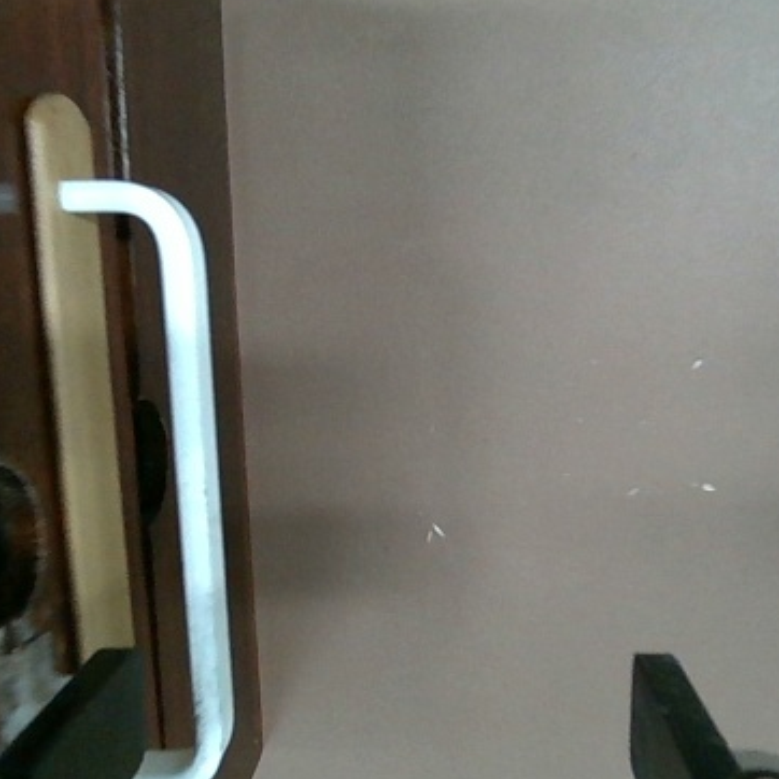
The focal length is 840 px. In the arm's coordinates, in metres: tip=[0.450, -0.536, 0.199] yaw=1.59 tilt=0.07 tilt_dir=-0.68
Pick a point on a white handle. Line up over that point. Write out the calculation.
White handle: pixel (171, 775)
Where the gripper would land: (438, 460)
Error right in the picture ≈ -0.065 m
Error up in the picture ≈ -0.049 m
Picture right, in the arm's axes = (cos(yaw), sin(yaw)) = (cos(1.59), sin(1.59)) = (-0.019, 1.000)
Picture up, in the arm's axes = (-sin(yaw), cos(yaw)) = (-1.000, -0.019)
Move = error right * picture right + error up * picture up = -0.065 * (-0.019, 1.000) + (-0.049) * (-1.000, -0.019) = (0.050, -0.064) m
Goal = tip + move = (0.450, -0.536) + (0.050, -0.064) = (0.500, -0.600) m
Distance to move = sqrt(0.050^2 + (-0.064)^2) = 0.081 m
Lined up to begin with (within 0.02 m)? 0.081 >= 0.02, so no
